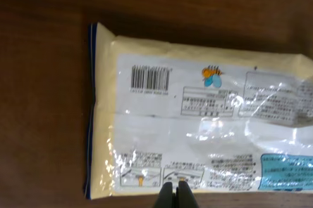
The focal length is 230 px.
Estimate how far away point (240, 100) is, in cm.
17.1
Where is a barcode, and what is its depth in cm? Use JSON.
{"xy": [151, 77], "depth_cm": 15.8}
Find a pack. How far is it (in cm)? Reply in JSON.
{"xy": [223, 119], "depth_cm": 17.2}
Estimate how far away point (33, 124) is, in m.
0.182
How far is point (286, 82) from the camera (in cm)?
17.8
